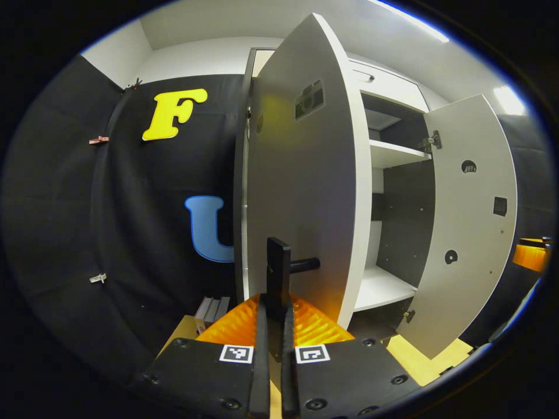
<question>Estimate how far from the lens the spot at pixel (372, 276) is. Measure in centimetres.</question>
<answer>53.2 centimetres</answer>
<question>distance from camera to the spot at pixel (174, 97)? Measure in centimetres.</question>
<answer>63.0 centimetres</answer>
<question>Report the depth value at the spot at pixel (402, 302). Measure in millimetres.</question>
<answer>381 millimetres</answer>
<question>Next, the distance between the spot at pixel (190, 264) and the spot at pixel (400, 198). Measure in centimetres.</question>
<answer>85.7 centimetres</answer>
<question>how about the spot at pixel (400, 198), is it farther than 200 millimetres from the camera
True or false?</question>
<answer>True</answer>
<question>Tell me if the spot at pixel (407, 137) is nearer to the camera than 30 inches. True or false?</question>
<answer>True</answer>
